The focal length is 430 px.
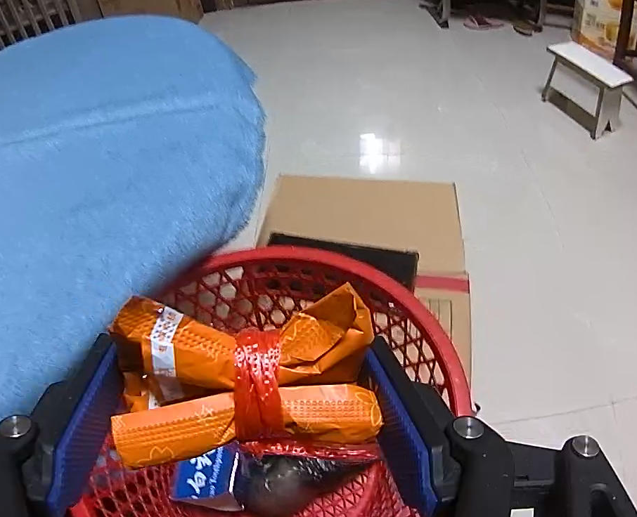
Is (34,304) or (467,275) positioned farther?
(467,275)

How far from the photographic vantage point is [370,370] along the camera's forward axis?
0.101 meters

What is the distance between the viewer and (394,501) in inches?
9.79

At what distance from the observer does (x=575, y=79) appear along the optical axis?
1.217m

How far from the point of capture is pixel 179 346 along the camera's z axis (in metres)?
0.092

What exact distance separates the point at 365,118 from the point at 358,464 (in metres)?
1.264

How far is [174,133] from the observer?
32.1 centimetres

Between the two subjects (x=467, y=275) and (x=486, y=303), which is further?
(x=486, y=303)

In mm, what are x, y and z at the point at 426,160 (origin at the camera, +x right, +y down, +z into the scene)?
(326, -281, 1234)

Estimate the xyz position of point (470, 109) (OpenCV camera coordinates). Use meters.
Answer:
(0.548, -0.500, 1.390)

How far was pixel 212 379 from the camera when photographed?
9.4 centimetres

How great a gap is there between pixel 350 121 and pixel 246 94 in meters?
1.066

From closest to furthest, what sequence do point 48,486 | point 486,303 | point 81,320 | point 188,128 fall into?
point 48,486 → point 81,320 → point 188,128 → point 486,303

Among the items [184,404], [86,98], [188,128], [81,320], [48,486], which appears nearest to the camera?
[48,486]

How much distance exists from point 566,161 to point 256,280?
1.249 m

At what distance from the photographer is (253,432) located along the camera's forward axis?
9.1cm

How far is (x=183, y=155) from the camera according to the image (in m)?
0.300

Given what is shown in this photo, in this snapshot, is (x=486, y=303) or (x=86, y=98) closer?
(x=86, y=98)

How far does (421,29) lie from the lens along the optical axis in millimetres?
1867

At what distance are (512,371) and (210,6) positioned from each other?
2539 millimetres

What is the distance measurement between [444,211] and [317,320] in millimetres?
416

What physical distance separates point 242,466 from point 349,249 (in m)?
0.250

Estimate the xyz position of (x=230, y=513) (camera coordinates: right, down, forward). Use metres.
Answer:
(-0.059, 0.204, 0.296)
